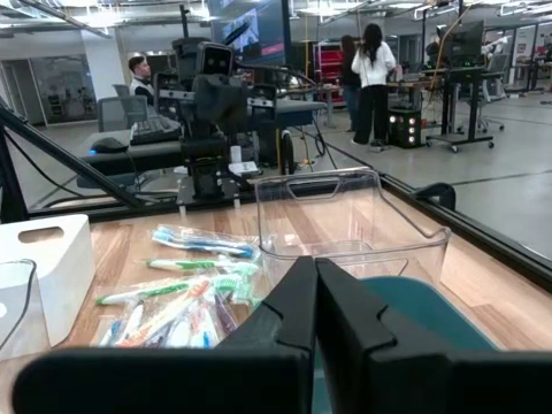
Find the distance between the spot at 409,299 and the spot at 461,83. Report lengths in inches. 190.2
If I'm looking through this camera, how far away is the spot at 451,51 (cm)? 423.6
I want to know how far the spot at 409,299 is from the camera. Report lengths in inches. 11.2
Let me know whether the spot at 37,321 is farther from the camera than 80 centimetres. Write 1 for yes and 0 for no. 0
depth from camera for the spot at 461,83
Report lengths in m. 4.362
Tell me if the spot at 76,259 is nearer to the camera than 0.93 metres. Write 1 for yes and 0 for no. 1
